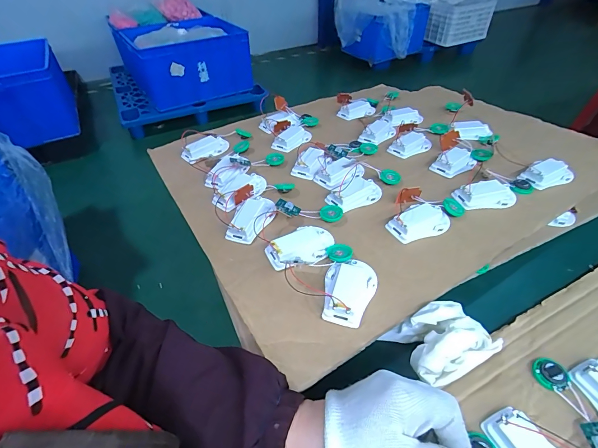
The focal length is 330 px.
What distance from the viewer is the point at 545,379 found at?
29.4 centimetres

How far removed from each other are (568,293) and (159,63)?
87.63 inches

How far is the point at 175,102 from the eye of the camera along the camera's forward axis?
209.2 centimetres

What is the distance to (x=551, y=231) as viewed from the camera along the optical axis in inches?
16.89

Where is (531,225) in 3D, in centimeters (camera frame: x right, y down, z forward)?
(27.7, 0.2, 38.8)

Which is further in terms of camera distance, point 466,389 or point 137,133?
point 137,133

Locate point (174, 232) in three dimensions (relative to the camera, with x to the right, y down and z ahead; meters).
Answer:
(-0.714, 0.047, 1.875)

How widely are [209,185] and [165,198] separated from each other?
5.200 ft

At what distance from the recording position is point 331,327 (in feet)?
1.040

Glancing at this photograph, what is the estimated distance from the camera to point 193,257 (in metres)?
1.855

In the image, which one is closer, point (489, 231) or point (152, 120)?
point (489, 231)

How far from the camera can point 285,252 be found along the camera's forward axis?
364 millimetres

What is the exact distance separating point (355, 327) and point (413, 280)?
0.087 metres

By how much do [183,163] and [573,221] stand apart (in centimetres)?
57.9

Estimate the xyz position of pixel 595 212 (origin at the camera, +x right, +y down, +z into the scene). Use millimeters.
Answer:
(400, -16, 440)

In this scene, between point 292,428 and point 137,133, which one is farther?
point 137,133

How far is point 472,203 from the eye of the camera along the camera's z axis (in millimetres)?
420

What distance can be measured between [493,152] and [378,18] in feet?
6.935

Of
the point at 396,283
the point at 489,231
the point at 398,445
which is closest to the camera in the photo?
the point at 398,445

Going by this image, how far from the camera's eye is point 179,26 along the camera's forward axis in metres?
2.091

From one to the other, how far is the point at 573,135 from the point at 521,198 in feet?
0.640

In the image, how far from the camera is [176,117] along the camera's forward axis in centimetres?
212.9

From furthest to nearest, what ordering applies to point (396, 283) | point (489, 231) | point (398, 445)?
point (489, 231) > point (396, 283) > point (398, 445)
